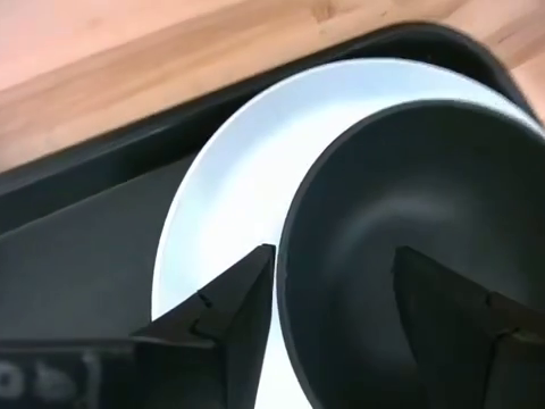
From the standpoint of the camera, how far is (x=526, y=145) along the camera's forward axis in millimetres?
155

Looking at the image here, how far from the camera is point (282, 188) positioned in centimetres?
21.2

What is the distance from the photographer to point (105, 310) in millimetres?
196

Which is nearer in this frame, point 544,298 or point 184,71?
point 544,298

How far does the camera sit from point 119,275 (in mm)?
201

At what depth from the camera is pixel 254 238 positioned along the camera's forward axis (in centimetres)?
20.4

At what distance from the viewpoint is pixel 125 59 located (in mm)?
230

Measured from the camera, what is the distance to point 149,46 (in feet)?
0.766

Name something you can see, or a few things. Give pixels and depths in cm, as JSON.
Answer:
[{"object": "dark bowl", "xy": [458, 181], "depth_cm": 17.8}]

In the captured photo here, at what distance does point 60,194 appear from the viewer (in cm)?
20.2

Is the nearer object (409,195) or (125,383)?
(125,383)

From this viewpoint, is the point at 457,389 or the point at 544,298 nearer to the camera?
the point at 457,389

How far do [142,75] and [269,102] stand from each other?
0.082 meters

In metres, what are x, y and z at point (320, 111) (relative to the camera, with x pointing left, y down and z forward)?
(-0.029, -0.055, 0.217)

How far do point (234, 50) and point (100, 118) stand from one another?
0.297 feet

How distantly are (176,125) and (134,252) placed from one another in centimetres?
7.2

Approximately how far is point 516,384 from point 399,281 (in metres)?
0.047

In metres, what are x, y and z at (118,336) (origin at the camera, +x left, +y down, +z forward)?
(0.080, 0.069, 0.201)
